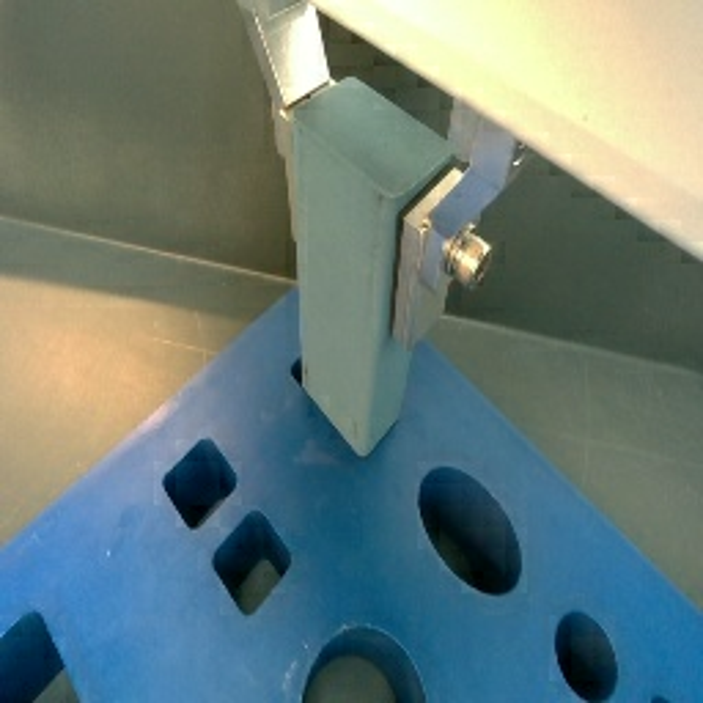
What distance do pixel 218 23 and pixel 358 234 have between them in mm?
167

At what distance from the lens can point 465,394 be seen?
0.663ft

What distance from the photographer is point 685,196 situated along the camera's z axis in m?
0.06

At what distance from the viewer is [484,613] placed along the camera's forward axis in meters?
0.16

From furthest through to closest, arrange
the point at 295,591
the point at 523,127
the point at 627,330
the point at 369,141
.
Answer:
the point at 627,330 > the point at 295,591 > the point at 369,141 > the point at 523,127

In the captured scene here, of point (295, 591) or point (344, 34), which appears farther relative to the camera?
point (344, 34)

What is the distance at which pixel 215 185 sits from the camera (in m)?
0.27

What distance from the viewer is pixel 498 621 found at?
15.7 centimetres

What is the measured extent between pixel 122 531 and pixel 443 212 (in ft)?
0.47

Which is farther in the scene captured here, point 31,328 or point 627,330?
point 627,330

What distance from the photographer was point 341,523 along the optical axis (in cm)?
16.9

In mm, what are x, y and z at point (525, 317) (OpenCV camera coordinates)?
(122, -17, 284)

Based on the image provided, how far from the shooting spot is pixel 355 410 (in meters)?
0.16

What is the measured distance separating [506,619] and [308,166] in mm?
139

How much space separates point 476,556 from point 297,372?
109mm

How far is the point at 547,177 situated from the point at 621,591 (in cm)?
16.4

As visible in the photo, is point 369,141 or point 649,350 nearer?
point 369,141

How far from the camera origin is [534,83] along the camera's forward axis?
2.77 inches

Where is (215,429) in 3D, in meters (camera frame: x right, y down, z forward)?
(-0.054, 0.025, 0.182)

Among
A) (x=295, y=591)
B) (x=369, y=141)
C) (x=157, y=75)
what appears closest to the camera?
(x=369, y=141)

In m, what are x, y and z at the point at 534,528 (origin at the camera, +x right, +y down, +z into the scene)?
(0.078, 0.055, 0.175)

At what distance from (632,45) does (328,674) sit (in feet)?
0.65

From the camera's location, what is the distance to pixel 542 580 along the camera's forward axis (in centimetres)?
16.5
